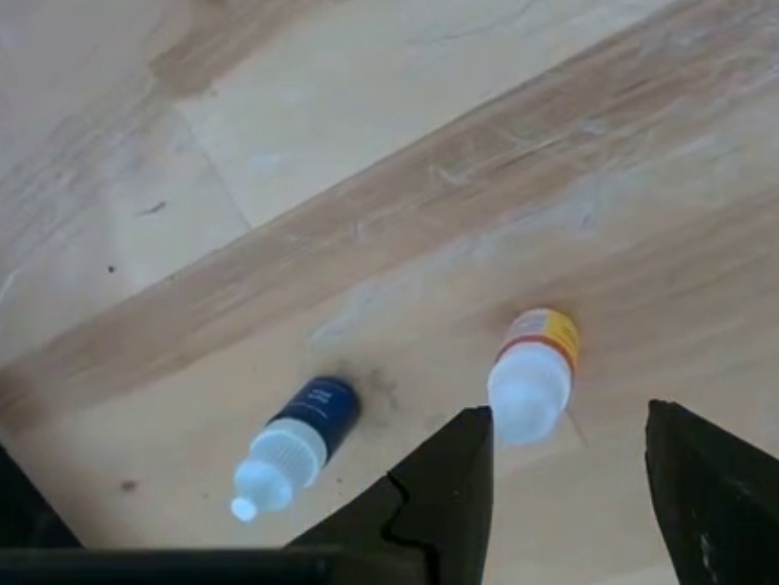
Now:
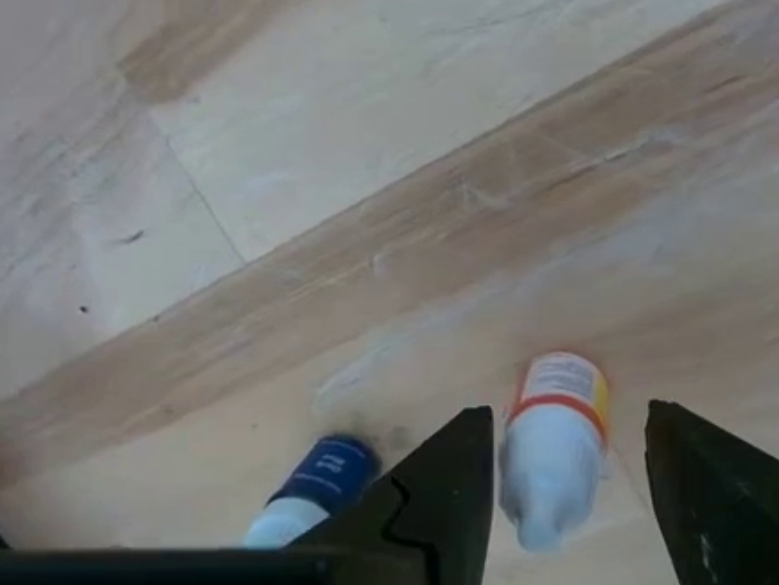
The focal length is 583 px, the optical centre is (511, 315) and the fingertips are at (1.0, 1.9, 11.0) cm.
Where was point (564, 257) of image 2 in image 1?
[513, 224]
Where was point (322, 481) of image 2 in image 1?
[312, 408]
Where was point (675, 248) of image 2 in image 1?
[601, 217]
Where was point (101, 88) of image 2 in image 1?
[134, 84]
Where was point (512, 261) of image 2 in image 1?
[472, 227]
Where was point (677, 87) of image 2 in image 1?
[598, 89]
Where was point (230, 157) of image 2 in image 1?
[240, 141]
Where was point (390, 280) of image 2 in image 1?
[372, 243]
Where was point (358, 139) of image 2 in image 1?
[345, 127]
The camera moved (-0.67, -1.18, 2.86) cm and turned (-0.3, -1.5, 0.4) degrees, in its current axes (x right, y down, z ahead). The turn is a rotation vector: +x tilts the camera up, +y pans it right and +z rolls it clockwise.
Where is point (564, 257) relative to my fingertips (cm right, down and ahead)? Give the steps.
Same point in image 1: (513, 224)
Lens distortion: small
Without the rotation = (513, 224) rotated by (0.3, 1.5, -0.4) degrees = (528, 221)
Parallax in x = 528 − 564 = -36 px
Pixels from centre = 528 − 511 = 17 px
Depth = (focal length × move right − pixels from centre × move ahead) ÷ parallax = (583 × (-0.67) − 17 × 2.86) ÷ (-36) = (-390.61 − 48.62) ÷ (-36) = -439.23 ÷ (-36) = 12.2 cm
Right of the camera = (x − centre x) × depth ÷ focal length = (564 − 511) × 12.2 ÷ 583 = 1.1 cm
Down from the camera = (y − centre y) × depth ÷ focal length = (257 − 315) × 12.2 ÷ 583 = -1.2 cm
From the fingertips = (right, down, depth) − fingertips = (1.1, -1.2, 12.2) − (1.0, 1.9, 11.0) = (0.1, -3.1, 1.2) cm
Between the fingers? no
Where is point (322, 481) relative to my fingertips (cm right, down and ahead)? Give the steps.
Same point in image 1: (312, 408)
Lens distortion: small
Without the rotation = (312, 408) rotated by (0.3, 1.5, -0.4) degrees = (330, 405)
Parallax in y = 405 − 481 = -76 px
Pixels from centre = 405 − 315 = 90 px
Depth = (focal length × move down − pixels from centre × move ahead) ÷ parallax = (583 × (-1.18) − 90 × 2.86) ÷ (-76) = (-687.94 − 257.4) ÷ (-76) = -945.34 ÷ (-76) = 12.4 cm
Right of the camera = (x − centre x) × depth ÷ focal length = (322 − 511) × 12.4 ÷ 583 = -4.0 cm
Down from the camera = (y − centre y) × depth ÷ focal length = (481 − 315) × 12.4 ÷ 583 = 3.5 cm
From the fingertips = (right, down, depth) − fingertips = (-4.0, 3.5, 12.4) − (1.0, 1.9, 11.0) = (-5.0, 1.6, 1.4) cm
Between the fingers? no
